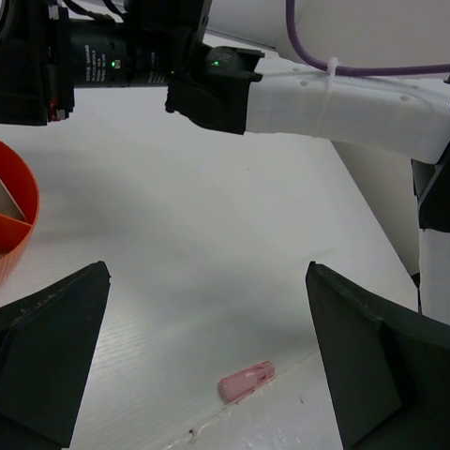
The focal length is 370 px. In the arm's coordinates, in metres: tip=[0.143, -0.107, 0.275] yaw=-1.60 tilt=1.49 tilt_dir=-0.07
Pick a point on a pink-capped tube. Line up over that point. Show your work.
Pink-capped tube: at (239, 384)
Going straight down, the gripper lands at: (58, 390)
Gap right in the image ~ 0.200 m
Gap up in the image ~ 0.024 m
Image right, in the arm's axes = (cos(yaw), sin(yaw)) = (cos(-1.60), sin(-1.60)) = (-0.029, -1.000)
Image up, in the arm's axes = (-sin(yaw), cos(yaw)) = (1.000, -0.029)
Move = gap right * image right + gap up * image up = 0.200 * (-0.029, -1.000) + 0.024 * (1.000, -0.029) = (0.018, -0.201) m
New position = tip + move = (0.143, -0.107) + (0.018, -0.201) = (0.161, -0.308) m
Length of the move = sqrt(0.018**2 + (-0.201)**2) = 0.202 m
Already lined up (within 0.02 m)? 0.202 >= 0.02, so no
